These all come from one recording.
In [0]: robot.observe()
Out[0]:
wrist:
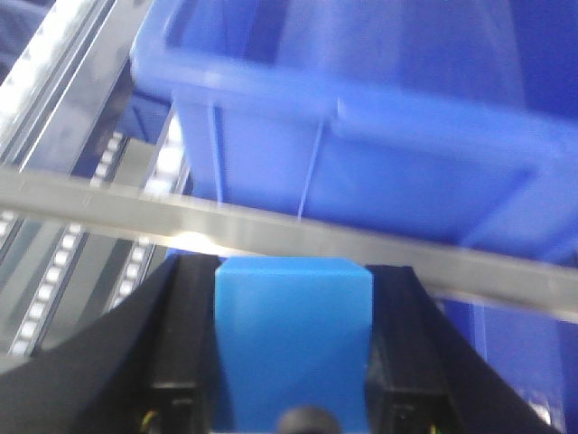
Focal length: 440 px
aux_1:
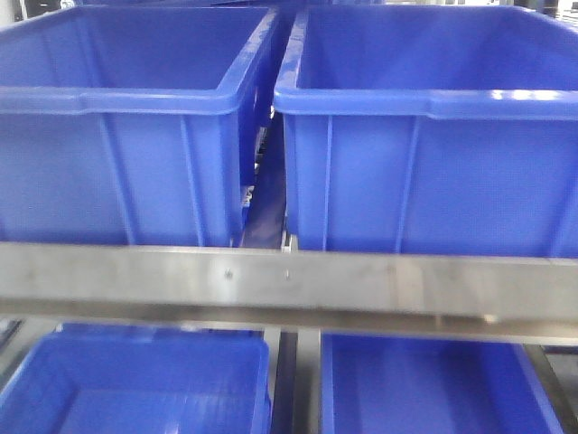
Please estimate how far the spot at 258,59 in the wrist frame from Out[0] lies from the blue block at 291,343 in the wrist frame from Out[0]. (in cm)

about 44.1 cm

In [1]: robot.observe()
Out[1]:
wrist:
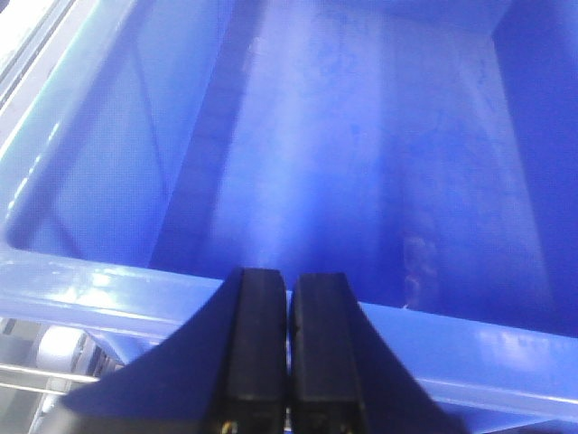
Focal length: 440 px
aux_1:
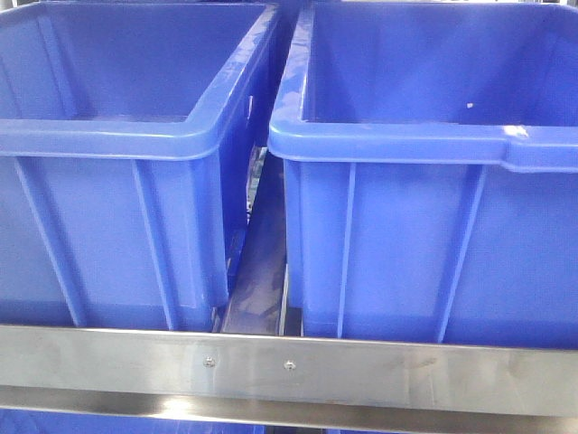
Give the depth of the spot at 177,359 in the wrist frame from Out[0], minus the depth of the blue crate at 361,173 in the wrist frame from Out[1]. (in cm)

-31.5 cm

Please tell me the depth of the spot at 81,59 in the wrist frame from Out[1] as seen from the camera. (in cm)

about 19.2 cm

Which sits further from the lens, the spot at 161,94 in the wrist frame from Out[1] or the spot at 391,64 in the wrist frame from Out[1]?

the spot at 391,64 in the wrist frame from Out[1]

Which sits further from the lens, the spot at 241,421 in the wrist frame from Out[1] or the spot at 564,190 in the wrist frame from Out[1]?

the spot at 564,190 in the wrist frame from Out[1]

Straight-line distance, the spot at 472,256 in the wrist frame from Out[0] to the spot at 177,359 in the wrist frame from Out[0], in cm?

about 34.6 cm

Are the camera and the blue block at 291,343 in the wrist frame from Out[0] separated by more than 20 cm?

no

